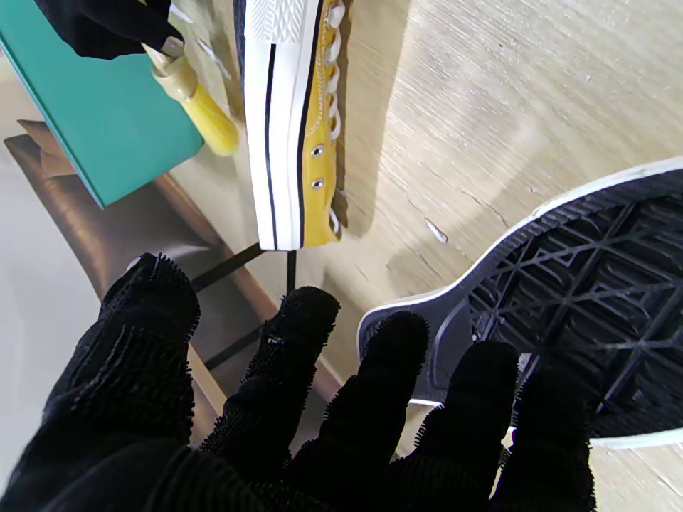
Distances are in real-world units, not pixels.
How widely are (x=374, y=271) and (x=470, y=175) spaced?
0.452 feet

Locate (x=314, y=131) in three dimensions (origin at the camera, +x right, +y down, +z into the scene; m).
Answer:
(-0.016, -0.070, 0.224)

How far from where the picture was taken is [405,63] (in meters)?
0.200

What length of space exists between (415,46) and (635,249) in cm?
12.9

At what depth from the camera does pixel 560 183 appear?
17.3cm

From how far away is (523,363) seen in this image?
150 millimetres

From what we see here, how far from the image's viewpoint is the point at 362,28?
209mm

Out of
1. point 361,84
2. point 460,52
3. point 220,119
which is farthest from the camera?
point 220,119

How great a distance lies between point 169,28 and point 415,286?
254 millimetres

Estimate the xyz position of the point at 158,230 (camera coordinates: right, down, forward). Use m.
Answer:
(-0.294, -0.040, 0.596)

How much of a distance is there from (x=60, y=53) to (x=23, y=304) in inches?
13.51

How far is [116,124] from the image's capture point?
388 millimetres

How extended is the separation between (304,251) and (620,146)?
0.983 ft

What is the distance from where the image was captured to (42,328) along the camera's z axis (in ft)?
1.574

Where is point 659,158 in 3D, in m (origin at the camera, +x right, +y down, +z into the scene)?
(0.106, -0.033, 0.144)

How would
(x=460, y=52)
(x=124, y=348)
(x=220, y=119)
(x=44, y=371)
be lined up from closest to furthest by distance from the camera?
(x=124, y=348)
(x=460, y=52)
(x=220, y=119)
(x=44, y=371)

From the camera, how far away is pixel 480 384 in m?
0.110

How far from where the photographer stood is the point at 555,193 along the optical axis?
0.177 meters

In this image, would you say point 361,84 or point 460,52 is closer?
point 460,52

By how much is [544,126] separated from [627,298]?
77 millimetres

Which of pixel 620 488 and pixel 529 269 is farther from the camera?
pixel 620 488

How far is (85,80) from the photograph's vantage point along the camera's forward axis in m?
0.356

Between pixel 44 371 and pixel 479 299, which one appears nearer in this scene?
pixel 479 299
